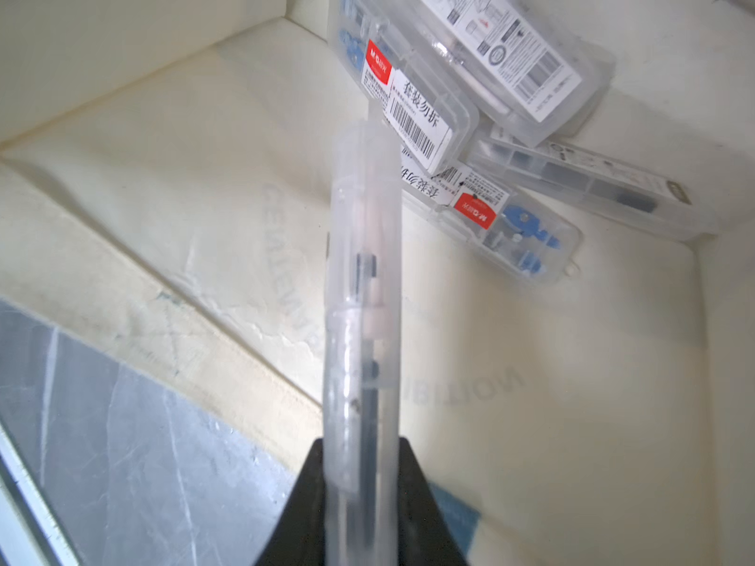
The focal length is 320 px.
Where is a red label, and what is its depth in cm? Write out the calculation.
Pixel: (477, 211)
Edges: (459, 198), (493, 221)
Size in pixels = sqrt((493 - 459)^2 + (221 - 198)^2) = 41 px
Physical size: about 2.2 cm
Distance = focal length * physical size / size in pixels = 320 * 2.2 / 41 = 17.2 cm
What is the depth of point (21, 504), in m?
0.220
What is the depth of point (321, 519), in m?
0.070
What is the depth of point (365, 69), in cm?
18.2
